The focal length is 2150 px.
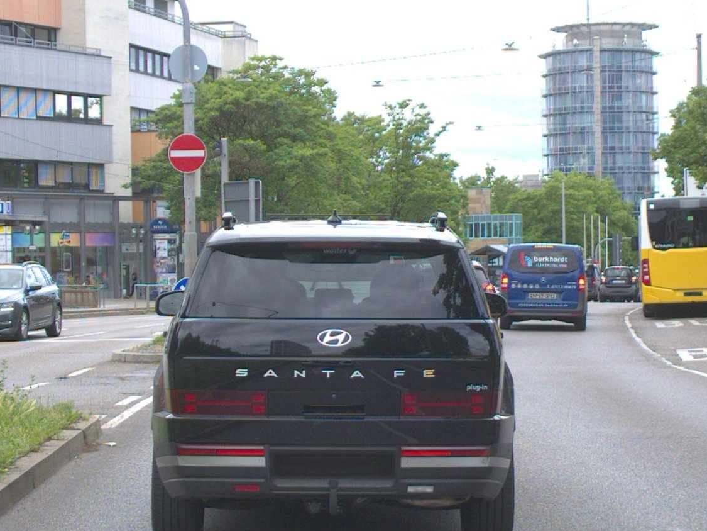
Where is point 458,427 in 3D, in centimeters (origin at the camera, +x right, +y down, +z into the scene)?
(49, 74, 997)

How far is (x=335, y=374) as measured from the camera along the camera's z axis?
993cm

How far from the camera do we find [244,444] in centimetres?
994

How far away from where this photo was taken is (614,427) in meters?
19.7

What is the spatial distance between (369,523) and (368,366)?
1.22 m

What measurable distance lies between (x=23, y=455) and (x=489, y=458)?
4819 mm

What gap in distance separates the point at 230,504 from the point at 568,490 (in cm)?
489

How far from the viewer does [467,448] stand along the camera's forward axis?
988 centimetres

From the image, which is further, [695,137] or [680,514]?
[695,137]

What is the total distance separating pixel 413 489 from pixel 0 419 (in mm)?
5860

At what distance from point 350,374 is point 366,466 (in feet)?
1.41

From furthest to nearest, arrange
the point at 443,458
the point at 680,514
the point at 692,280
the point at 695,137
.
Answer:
the point at 695,137, the point at 692,280, the point at 680,514, the point at 443,458

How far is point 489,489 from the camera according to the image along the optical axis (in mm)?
10094

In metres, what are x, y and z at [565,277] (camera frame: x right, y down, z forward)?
(4.49, 0.26, 45.61)

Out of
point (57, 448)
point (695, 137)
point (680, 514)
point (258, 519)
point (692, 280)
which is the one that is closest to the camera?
point (258, 519)

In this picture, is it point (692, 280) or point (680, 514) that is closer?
point (680, 514)

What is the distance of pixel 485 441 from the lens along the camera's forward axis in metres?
9.85

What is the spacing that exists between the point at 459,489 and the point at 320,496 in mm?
644

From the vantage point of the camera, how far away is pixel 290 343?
32.6 ft

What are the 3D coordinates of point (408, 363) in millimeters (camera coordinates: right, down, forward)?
(257, 452, 9986)

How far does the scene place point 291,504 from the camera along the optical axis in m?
9.92

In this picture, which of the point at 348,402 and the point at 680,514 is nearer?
the point at 348,402

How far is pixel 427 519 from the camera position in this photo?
10.2 metres
